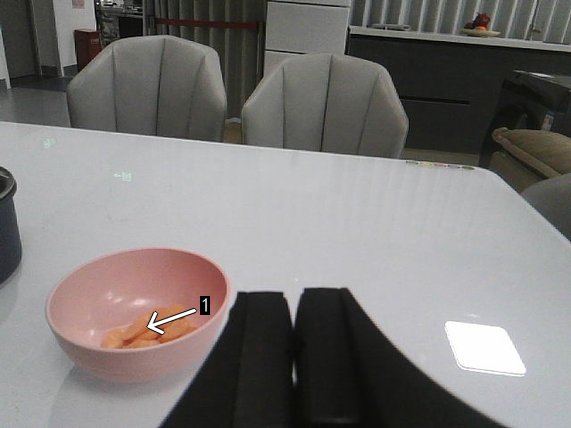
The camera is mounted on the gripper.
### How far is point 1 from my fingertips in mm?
The distance from the fingertips to point 1 is 284 millimeters.

